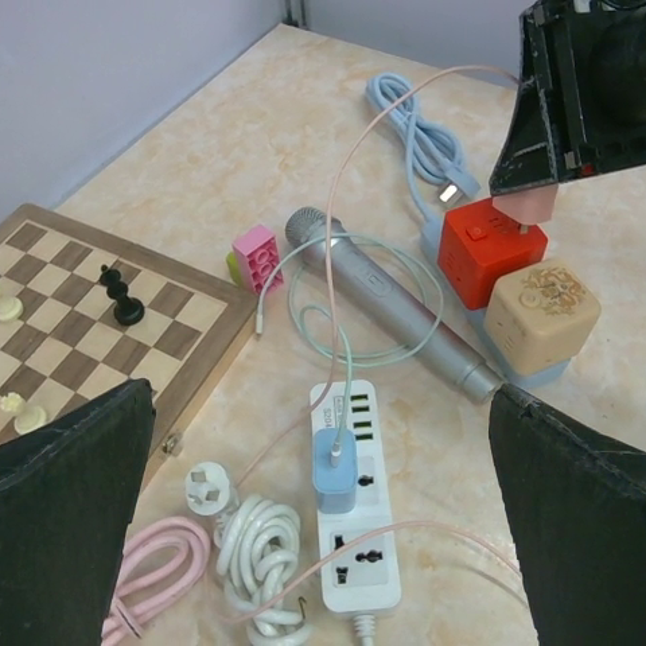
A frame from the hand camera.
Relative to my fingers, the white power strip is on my right.
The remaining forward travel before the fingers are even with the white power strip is 3.2 centimetres.
